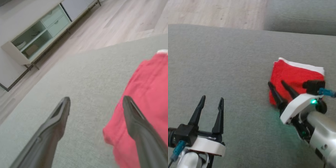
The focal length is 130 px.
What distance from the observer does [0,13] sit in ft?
6.080

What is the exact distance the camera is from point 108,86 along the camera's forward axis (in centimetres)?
23.5

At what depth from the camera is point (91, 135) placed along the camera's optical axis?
0.181 meters

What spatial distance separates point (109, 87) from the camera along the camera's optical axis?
0.231 meters

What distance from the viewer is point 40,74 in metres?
1.749

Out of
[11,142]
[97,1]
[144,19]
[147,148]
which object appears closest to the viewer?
[147,148]

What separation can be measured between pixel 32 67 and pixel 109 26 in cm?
136.5

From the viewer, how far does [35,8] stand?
2143 mm

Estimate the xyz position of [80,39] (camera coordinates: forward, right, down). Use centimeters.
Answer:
(184.7, -3.9, -61.7)

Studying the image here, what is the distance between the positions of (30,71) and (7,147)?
1.975 meters

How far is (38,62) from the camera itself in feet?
7.392

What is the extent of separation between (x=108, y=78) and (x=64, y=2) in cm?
227.6

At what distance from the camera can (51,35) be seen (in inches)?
79.29

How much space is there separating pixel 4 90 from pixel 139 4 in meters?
2.325

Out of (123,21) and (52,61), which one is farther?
(52,61)

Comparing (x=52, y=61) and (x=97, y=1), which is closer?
(x=52, y=61)

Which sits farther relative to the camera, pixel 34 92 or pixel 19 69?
pixel 19 69

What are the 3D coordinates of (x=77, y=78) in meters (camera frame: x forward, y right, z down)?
(0.327, -0.017, -0.013)

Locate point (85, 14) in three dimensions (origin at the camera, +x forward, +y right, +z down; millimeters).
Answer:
(2916, 25, -1507)

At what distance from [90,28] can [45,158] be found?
2.082 metres

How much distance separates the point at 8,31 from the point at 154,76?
7.371ft

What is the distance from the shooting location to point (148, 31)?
3.385ft

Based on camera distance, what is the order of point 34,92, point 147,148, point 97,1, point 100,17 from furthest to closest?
1. point 97,1
2. point 100,17
3. point 34,92
4. point 147,148
